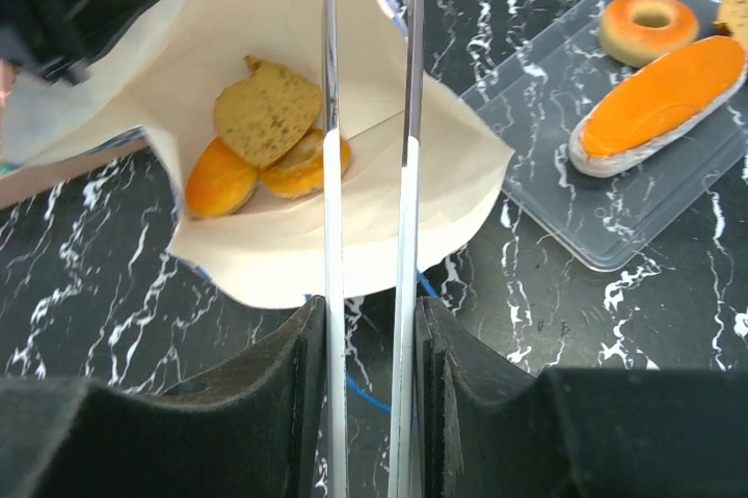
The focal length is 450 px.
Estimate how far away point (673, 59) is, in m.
0.438
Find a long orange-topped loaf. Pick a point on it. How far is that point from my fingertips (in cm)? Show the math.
Where the fingertips would meet: at (373, 305), depth: about 14.9 cm
Long orange-topped loaf: at (665, 99), depth: about 42.3 cm
Ahead = object depth - fingertip depth = 42.3 - 14.9 = 27.4 cm
Right of the fingertips: about 26.1 cm
Down from the fingertips: about -16.4 cm
Straight-line distance = sqrt(ahead^2 + right^2 + down^2) = sqrt(27.4^2 + 26.1^2 + (-16.4)^2) = 41.2 cm
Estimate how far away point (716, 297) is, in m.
0.399
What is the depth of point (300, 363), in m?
0.088
